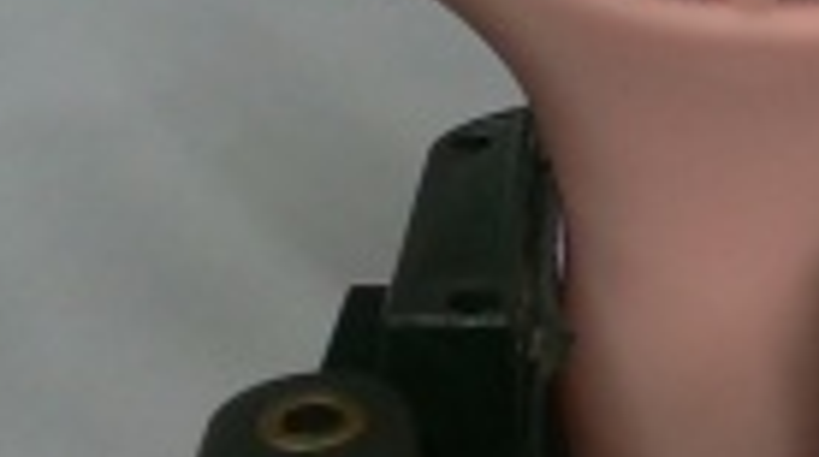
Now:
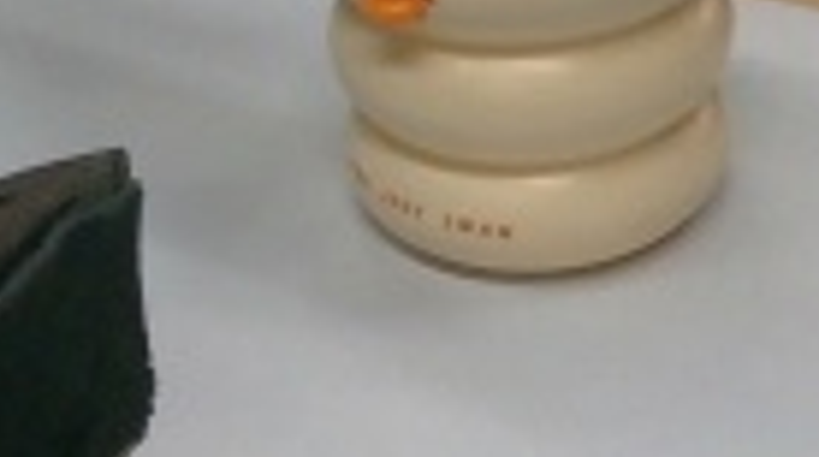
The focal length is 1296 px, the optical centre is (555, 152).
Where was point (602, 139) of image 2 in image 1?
out of view
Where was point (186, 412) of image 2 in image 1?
hidden
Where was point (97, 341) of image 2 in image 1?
on the gripper
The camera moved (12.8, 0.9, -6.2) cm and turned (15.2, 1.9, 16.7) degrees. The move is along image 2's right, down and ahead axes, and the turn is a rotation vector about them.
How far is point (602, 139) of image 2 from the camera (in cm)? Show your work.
Match in image 1: out of view, so can't triangulate
Depth by eye ≈ 30.4 cm
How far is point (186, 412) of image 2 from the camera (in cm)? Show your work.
Match in image 1: hidden, so can't triangulate
Depth by eye ≈ 28.8 cm
